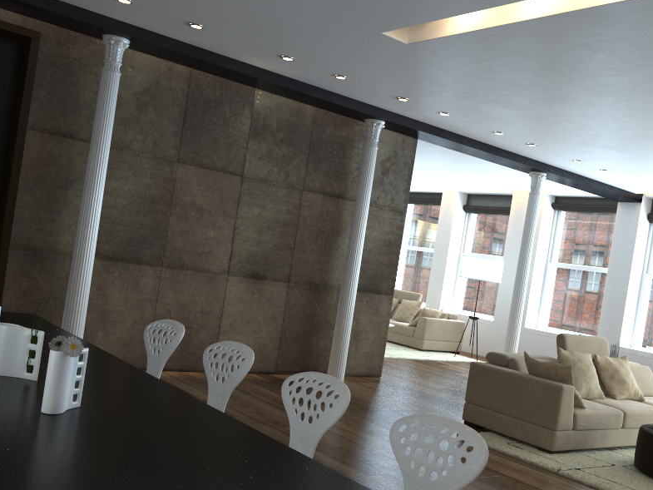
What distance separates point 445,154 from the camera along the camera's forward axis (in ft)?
33.6

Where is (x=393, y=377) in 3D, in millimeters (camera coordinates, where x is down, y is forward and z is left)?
(1627, 9006, -819)

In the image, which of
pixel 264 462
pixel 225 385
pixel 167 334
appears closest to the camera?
pixel 264 462

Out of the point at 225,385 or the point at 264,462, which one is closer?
the point at 264,462

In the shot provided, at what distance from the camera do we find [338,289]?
27.3ft

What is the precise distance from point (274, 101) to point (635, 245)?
650 cm

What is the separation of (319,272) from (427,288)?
6713 mm

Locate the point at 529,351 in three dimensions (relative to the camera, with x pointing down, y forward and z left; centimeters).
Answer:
(181, 1241, -345)

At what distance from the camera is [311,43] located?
597cm

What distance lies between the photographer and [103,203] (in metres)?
6.66

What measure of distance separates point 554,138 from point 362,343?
10.4 feet

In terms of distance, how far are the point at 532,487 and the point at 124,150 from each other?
447 centimetres

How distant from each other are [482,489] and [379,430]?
1.39m

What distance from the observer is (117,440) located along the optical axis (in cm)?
200

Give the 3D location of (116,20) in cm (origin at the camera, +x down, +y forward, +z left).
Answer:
(-185, 619, 173)

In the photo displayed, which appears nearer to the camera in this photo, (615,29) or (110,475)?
(110,475)

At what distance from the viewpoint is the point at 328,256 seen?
8210mm

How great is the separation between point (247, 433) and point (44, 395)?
61 centimetres

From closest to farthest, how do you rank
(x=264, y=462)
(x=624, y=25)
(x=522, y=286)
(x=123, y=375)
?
(x=264, y=462) < (x=123, y=375) < (x=624, y=25) < (x=522, y=286)

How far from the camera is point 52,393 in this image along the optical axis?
2166 millimetres

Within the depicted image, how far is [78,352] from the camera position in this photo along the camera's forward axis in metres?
2.20

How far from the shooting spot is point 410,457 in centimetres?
246

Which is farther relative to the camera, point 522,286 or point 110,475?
point 522,286
